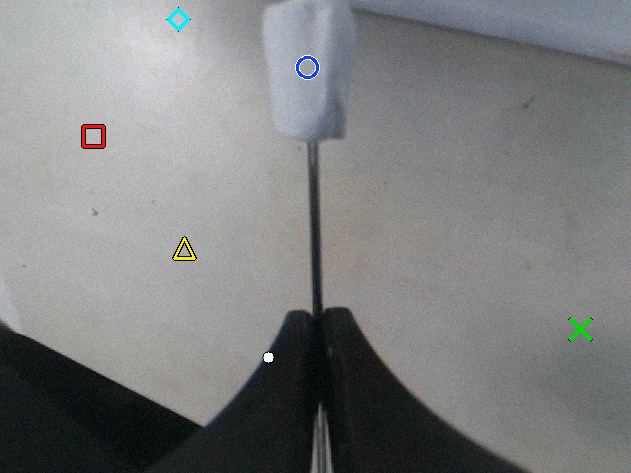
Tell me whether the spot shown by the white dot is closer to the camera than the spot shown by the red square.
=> Yes.
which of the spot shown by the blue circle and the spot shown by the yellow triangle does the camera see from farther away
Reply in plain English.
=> The spot shown by the yellow triangle.
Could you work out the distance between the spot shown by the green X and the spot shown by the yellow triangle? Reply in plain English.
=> ~6.1 inches
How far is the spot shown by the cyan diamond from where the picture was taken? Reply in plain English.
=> It's about 7.8 inches away.
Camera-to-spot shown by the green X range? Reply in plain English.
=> I'd estimate 5.9 inches.
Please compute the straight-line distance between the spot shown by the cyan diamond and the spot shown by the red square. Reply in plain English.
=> About 2.9 inches, straight-line.
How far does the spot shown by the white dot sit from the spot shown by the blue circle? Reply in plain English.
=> Around 2.2 inches, point to point.
